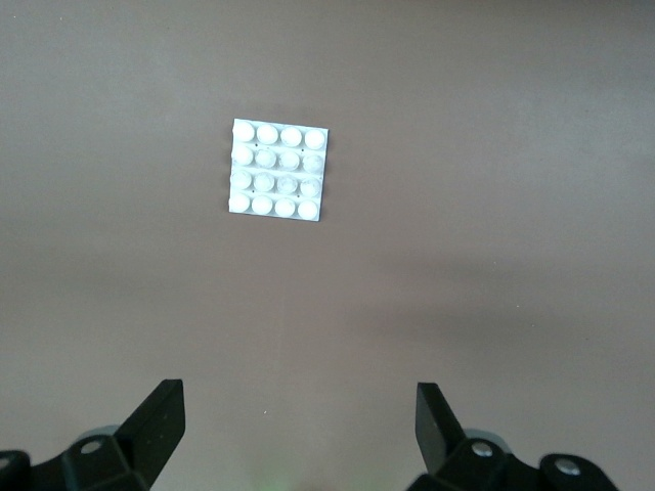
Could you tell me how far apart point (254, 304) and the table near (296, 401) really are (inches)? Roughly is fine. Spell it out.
Seven inches
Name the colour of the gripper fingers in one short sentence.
The gripper fingers are black.
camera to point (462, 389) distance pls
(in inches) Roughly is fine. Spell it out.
Twenty-five inches
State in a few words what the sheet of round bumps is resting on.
A plain, flat surface
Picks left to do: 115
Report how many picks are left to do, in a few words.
115 picks left
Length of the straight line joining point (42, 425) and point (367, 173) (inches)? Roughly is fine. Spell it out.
Twenty-six inches
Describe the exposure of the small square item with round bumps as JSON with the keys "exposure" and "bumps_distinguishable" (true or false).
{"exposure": "bright", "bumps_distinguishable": true}
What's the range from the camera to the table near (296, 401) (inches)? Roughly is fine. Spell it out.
Twenty-five inches
